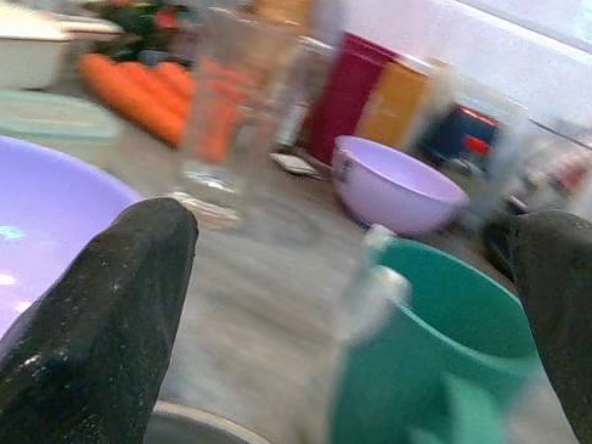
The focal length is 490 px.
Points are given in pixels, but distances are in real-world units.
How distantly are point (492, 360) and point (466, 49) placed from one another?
0.54 meters

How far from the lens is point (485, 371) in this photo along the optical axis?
0.522ft

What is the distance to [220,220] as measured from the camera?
1.188 feet

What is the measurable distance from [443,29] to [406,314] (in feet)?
1.81

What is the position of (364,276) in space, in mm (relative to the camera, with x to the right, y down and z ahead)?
(26, 21, 188)

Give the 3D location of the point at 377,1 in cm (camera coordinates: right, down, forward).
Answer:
(10.9, -29.6, 64.9)

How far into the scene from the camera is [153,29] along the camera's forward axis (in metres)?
0.59

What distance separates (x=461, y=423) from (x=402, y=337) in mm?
32

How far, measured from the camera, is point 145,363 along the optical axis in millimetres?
74

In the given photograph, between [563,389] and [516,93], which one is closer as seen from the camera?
[563,389]

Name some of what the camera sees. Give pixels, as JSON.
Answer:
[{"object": "teal mug", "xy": [430, 399]}]

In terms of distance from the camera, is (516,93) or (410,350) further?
(516,93)

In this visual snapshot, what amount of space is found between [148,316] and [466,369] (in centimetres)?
12.0

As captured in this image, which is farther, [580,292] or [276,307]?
[276,307]

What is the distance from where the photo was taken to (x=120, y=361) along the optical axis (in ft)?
0.22

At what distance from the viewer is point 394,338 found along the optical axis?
0.565 ft

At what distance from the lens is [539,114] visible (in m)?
0.57

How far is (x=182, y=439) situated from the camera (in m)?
0.16
